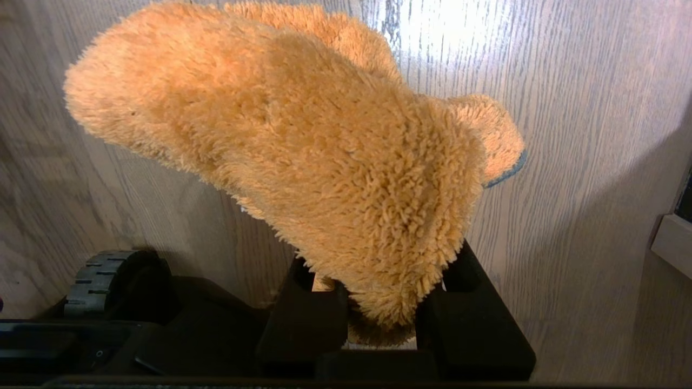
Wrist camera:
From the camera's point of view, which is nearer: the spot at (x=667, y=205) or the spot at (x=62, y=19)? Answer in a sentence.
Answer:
Comparing the spot at (x=667, y=205) and the spot at (x=62, y=19), the smaller distance from the camera belongs to the spot at (x=62, y=19).
